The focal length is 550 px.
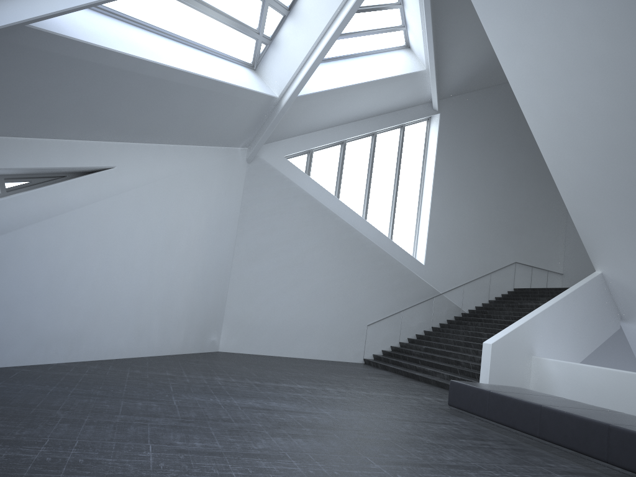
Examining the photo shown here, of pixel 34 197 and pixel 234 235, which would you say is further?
pixel 234 235

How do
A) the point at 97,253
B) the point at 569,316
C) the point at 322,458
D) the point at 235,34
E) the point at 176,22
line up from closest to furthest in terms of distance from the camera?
the point at 322,458
the point at 97,253
the point at 176,22
the point at 235,34
the point at 569,316

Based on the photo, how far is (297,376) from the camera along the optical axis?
12142 millimetres

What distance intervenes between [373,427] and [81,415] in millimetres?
3628

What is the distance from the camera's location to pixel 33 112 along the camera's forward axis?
823cm

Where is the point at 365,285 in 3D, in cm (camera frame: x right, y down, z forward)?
(161, 159, 1868)

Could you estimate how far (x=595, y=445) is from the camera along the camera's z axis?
6499 mm

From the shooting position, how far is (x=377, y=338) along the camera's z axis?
1888 centimetres

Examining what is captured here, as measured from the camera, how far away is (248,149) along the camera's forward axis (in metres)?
16.3

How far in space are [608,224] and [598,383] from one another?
183 inches

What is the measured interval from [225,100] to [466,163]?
39.9 ft

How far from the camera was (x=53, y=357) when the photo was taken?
9.20 metres

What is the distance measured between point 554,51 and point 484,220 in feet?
37.8

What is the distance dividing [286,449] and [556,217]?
22.5 metres

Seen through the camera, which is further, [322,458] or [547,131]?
[547,131]

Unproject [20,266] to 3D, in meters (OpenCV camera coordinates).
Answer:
(-4.50, 0.43, 8.35)

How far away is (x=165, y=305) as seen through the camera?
41.3 feet

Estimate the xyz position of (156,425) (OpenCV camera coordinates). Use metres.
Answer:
(-1.70, 1.98, 5.82)

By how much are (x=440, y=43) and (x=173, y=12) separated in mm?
9478

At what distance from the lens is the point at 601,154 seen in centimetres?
1233

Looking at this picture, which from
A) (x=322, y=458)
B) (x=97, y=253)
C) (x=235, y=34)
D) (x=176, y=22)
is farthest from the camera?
(x=235, y=34)

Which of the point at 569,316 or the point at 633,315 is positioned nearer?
the point at 569,316

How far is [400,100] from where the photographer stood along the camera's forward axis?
19.2 m
